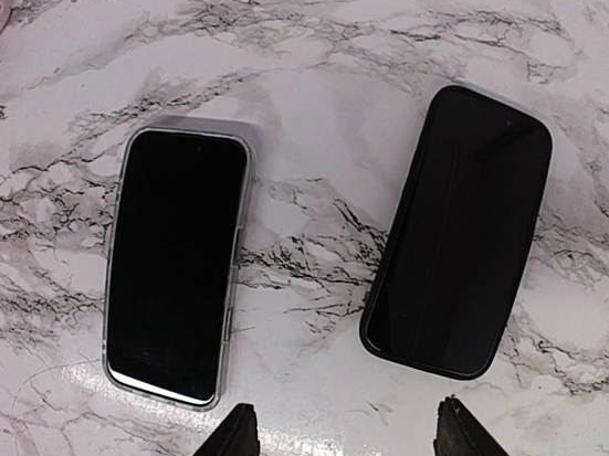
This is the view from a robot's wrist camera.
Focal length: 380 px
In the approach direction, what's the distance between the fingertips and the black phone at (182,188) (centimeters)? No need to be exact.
12 cm.

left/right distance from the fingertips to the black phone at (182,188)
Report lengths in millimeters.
Left by 84 mm.

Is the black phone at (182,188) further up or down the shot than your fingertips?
Up.

